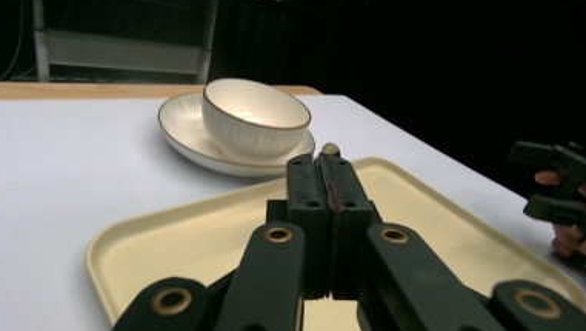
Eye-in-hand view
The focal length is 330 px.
### I want the one farther from the camera, the spot at pixel 89,113 or the spot at pixel 251,139.
[A] the spot at pixel 89,113
[B] the spot at pixel 251,139
[A]

### Looking at this photo, is the spot at pixel 29,110 farther from the camera than the spot at pixel 245,242?
[A] Yes
[B] No
[A]

### From this vantage point, how far off is the spot at pixel 77,277?
[A] 14 centimetres
[B] 20 centimetres
[B]

### Calculate the distance from the spot at pixel 29,110 to the spot at pixel 323,213.
[A] 90 centimetres
[B] 39 centimetres
[C] 59 centimetres
[B]

### Relative to the camera, is the spot at pixel 551,271 nearer than the spot at pixel 323,213?
[A] No
[B] Yes
[A]

### Give the 3D distance separating the spot at pixel 251,139 and the spot at pixel 245,242.
[A] 18 centimetres
[B] 10 centimetres
[B]

### How distant is the spot at pixel 551,271 from the spot at pixel 77,277?
[A] 21 centimetres
[B] 86 centimetres
[C] 176 centimetres
[D] 42 centimetres
[D]

